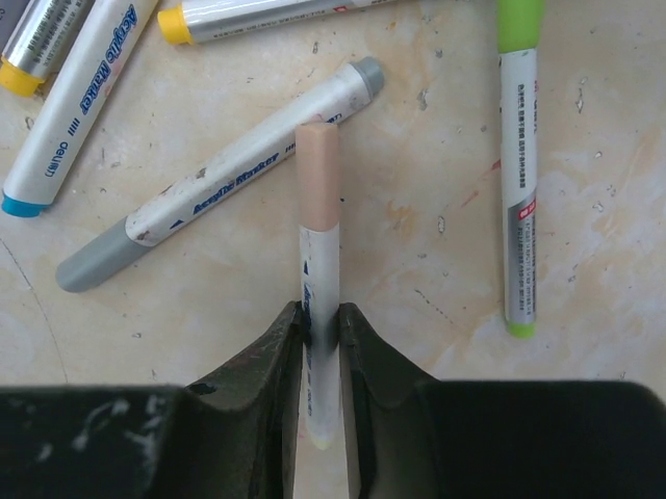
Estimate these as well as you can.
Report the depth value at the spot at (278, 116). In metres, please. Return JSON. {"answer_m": 0.124}
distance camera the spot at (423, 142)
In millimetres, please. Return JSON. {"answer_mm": 136}
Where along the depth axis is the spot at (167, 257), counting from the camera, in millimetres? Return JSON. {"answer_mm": 142}
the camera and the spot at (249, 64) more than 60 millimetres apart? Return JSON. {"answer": true}
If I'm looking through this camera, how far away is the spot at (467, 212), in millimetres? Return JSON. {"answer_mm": 145}
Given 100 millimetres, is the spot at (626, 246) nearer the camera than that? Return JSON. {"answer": false}
